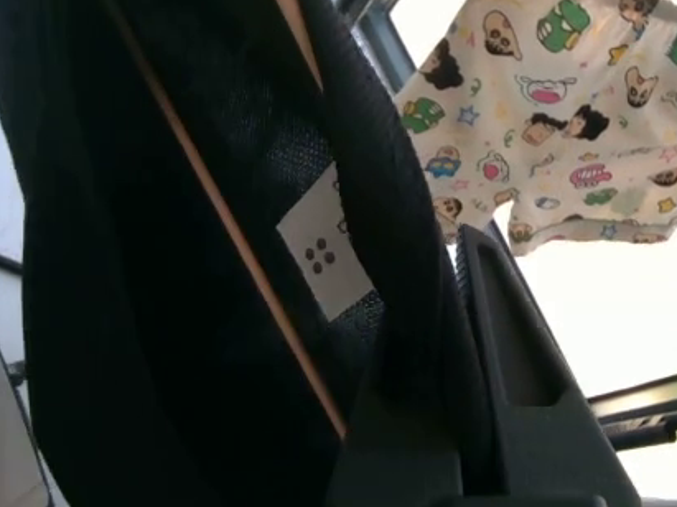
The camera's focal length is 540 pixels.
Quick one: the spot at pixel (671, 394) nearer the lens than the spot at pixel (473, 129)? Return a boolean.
false
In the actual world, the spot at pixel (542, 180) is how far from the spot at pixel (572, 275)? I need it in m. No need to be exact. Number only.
0.84
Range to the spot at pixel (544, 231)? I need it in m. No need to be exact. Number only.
0.77
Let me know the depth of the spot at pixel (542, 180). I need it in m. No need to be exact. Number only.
0.68
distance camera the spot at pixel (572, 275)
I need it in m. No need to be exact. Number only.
1.41
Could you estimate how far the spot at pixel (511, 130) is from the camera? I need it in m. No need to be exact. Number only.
0.63
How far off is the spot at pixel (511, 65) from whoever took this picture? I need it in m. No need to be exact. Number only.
0.56
